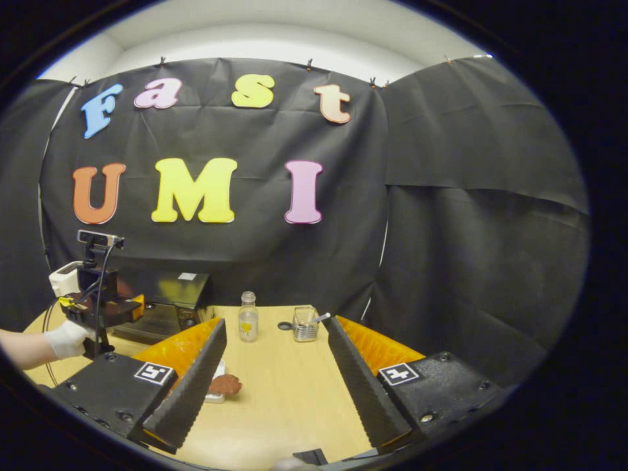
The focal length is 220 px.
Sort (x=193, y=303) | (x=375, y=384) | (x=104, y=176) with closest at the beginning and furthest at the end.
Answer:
(x=375, y=384) < (x=193, y=303) < (x=104, y=176)

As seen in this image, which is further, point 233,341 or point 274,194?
point 274,194

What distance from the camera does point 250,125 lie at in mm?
749

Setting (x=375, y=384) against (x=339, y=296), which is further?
(x=339, y=296)

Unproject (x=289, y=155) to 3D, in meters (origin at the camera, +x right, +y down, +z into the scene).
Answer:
(-0.092, -0.385, 0.825)

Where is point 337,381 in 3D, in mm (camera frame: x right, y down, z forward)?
(85, 421, 417)

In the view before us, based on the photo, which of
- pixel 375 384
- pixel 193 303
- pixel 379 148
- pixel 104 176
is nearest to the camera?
pixel 375 384

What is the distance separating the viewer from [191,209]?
0.722m

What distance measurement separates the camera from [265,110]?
0.758 metres

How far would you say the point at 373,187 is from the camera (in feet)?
3.162

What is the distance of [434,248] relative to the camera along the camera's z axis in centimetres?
72.3

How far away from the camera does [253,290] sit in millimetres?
848

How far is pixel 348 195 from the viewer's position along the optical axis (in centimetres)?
92.8

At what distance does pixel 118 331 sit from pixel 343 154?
117.0 cm

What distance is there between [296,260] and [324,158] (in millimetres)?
516

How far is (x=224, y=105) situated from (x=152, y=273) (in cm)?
83.4

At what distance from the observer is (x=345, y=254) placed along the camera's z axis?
0.961 metres

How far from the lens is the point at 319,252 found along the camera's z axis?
92.0 centimetres

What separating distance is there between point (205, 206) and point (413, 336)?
41.90 inches

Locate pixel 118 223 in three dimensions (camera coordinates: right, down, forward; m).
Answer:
(-0.804, -0.068, 0.589)

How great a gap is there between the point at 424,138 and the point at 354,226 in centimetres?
57.5

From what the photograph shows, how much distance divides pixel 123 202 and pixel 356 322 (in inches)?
52.00

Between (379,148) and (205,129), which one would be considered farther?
(379,148)
